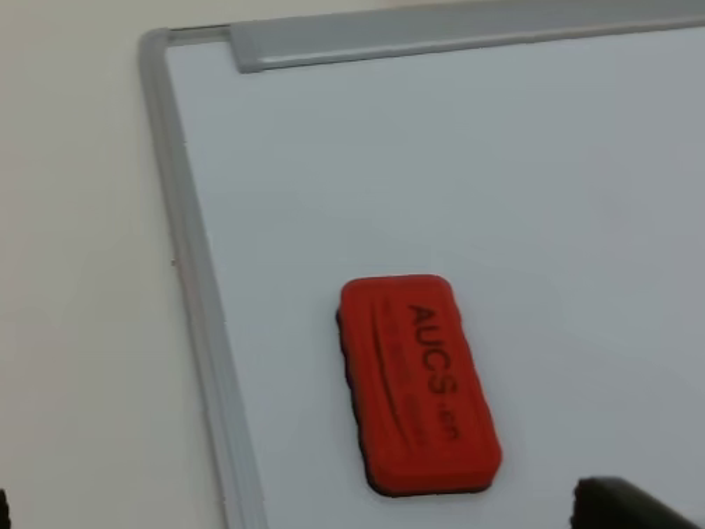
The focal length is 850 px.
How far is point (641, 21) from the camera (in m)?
0.593
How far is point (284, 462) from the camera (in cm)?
38.4
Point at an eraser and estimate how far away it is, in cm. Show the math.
Position in the image: (418, 382)
Edge pixels: (351, 398), (478, 373)
Size in pixels = √((478 - 351)² + (398 - 373)²) = 129 px
Real size ≈ 6.0 cm
Depth = focal length × real size / size in pixels = 850 × 6.0 / 129 = 39.5 cm
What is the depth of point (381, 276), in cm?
43.5
